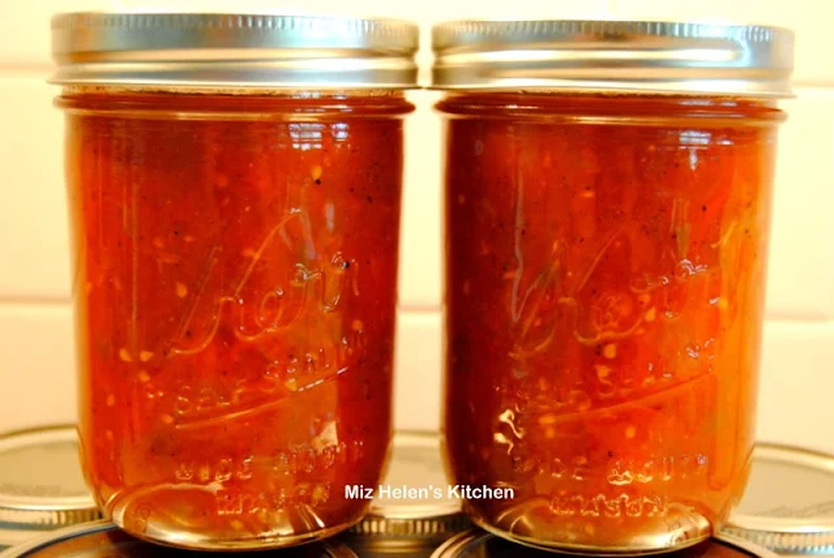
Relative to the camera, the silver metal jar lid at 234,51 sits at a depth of 35.9 centimeters.
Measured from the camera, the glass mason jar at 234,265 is 37.6 centimeters away.
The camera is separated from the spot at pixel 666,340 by 38.6 centimeters.
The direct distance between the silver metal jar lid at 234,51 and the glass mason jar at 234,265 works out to 5.3 centimeters.
